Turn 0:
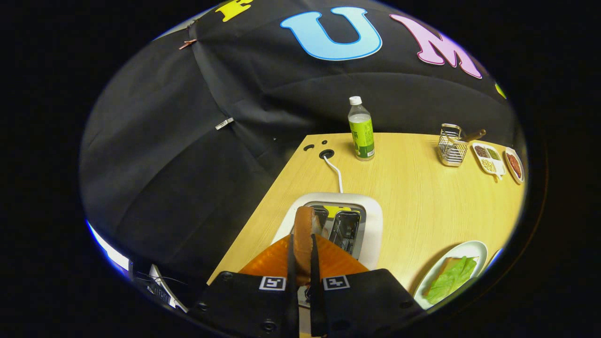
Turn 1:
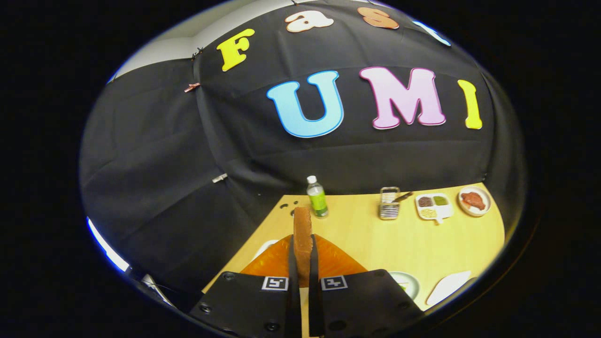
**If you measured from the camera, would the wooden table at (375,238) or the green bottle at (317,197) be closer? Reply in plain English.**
Comparing the wooden table at (375,238) with the green bottle at (317,197), the nearer to the camera is the wooden table.

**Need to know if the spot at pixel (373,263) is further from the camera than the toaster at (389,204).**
No.

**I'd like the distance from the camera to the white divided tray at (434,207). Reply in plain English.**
The camera's distance to the white divided tray at (434,207) comes out to 43.1 cm.

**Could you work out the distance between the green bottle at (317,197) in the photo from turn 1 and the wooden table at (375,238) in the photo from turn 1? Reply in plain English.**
The segment joining the green bottle at (317,197) in the photo from turn 1 and the wooden table at (375,238) in the photo from turn 1 has a length of 28.3 cm.

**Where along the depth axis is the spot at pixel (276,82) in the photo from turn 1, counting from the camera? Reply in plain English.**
In camera coordinates, the spot at pixel (276,82) in the photo from turn 1 has a depth of 57.5 cm.

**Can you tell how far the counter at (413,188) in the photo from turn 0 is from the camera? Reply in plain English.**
In camera coordinates, the counter at (413,188) in the photo from turn 0 has a depth of 31.2 cm.

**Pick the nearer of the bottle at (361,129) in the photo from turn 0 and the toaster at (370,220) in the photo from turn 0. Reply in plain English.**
Looking at the bottle at (361,129) in the photo from turn 0 and the toaster at (370,220) in the photo from turn 0, the camera sits closer to the toaster.

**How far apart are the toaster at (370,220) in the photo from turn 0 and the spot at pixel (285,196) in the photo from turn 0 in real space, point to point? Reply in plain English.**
The estimated distance from the spot at pixel (285,196) in the photo from turn 0 to the toaster at (370,220) in the photo from turn 0 is 32.7 cm.

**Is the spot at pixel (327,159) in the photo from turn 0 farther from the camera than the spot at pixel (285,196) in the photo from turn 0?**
Yes.

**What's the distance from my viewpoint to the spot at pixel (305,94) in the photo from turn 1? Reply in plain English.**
The distance from the camera to the spot at pixel (305,94) in the photo from turn 1 is 57.1 cm.

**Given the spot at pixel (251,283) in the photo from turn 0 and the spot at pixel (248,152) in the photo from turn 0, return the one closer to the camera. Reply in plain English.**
Weighing the spot at pixel (251,283) in the photo from turn 0 against the spot at pixel (248,152) in the photo from turn 0 for camera distance, the nearer is the spot at pixel (251,283) in the photo from turn 0.

